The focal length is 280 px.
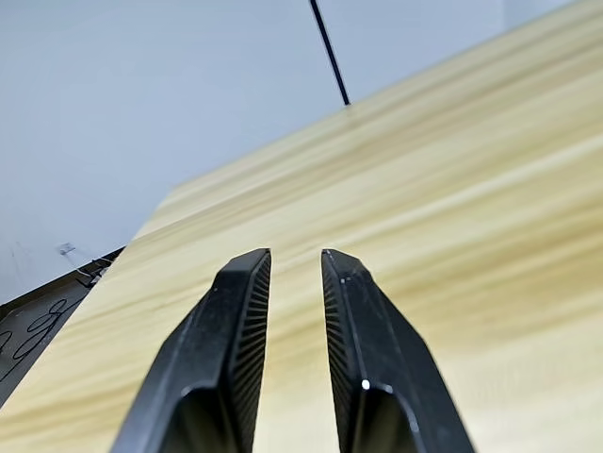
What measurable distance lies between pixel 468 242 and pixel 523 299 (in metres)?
0.062

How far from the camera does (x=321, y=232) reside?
31.8 centimetres

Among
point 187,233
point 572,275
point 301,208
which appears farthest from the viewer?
point 187,233

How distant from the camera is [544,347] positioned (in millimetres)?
147

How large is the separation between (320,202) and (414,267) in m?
0.184

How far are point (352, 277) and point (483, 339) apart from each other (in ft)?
0.440

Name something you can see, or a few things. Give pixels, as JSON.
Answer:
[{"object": "thin dark cable", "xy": [329, 52]}]

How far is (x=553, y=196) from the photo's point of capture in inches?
8.81

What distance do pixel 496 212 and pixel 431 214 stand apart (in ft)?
0.166

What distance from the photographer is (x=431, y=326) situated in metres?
0.180

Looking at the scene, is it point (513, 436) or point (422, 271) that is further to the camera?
point (422, 271)

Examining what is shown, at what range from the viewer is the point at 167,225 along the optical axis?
22.24 inches

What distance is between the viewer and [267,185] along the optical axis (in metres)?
0.519

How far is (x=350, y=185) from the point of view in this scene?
0.384 m

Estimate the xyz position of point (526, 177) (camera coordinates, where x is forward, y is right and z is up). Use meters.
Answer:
(0.254, 0.198, 0.057)

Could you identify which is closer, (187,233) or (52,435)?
(52,435)

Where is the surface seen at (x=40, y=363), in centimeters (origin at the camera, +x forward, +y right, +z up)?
(33.2, -31.0, -14.3)

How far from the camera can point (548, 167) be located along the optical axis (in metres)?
0.252
